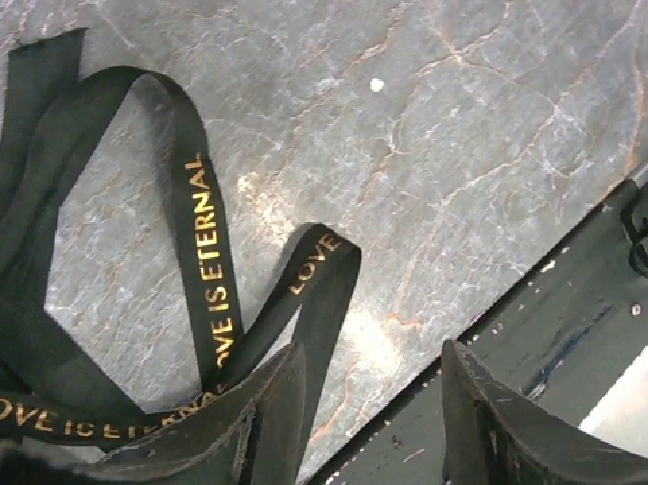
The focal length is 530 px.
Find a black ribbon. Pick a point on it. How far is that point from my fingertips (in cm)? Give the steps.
Where the fingertips would meet: pixel (372, 355), depth ≈ 14.9 cm
Black ribbon: pixel (18, 367), depth ≈ 22.5 cm
Ahead = object depth − fingertip depth = 22.5 − 14.9 = 7.6 cm
Right of the fingertips ≈ -15.4 cm
Down from the fingertips ≈ 1.5 cm
Straight-line distance = √(ahead² + right² + down²) = √(7.6² + (-15.4)² + 1.5²) = 17.2 cm
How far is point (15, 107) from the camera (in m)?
0.22
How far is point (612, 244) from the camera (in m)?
0.38
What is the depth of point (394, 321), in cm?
30.9
